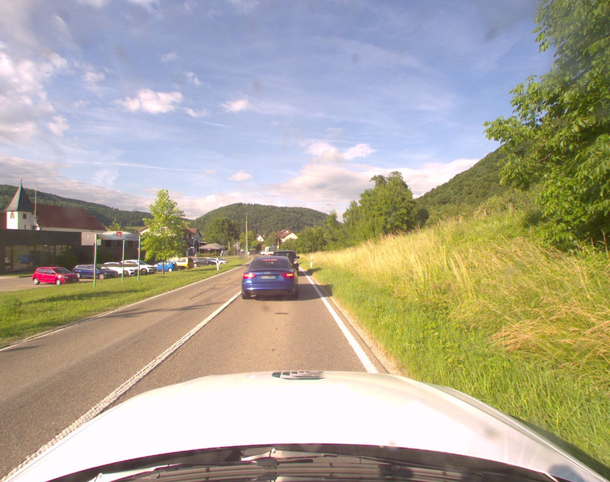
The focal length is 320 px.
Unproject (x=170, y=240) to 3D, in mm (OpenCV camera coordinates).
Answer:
(-12746, 0, 29574)

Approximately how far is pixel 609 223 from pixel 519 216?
486 cm

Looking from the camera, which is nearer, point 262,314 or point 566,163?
point 262,314

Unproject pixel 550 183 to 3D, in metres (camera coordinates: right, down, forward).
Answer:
(6.00, -1.39, 8.06)

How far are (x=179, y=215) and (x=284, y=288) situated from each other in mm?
24018

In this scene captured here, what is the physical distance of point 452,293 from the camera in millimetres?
7049

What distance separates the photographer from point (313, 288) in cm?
1283

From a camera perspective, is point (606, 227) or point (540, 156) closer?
point (606, 227)

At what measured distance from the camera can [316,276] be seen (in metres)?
17.8

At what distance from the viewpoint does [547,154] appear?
28.3ft

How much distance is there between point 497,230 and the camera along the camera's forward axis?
11.3m

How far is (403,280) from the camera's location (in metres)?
10.00

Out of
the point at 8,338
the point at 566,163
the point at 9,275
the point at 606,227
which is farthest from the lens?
the point at 9,275

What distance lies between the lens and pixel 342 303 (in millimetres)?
8870

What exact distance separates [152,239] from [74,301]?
17.4m

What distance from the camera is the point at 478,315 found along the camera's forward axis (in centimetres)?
455

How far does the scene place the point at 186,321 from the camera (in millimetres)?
6836

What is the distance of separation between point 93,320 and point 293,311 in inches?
183

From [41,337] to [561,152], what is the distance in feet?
40.7

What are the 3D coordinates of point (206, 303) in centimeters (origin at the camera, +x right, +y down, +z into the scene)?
(-297, 186, 939)

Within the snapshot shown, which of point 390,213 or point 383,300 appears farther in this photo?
point 390,213

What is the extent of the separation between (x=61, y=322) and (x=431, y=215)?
81043mm

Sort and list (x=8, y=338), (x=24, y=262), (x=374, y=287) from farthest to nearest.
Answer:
(x=24, y=262) > (x=374, y=287) > (x=8, y=338)
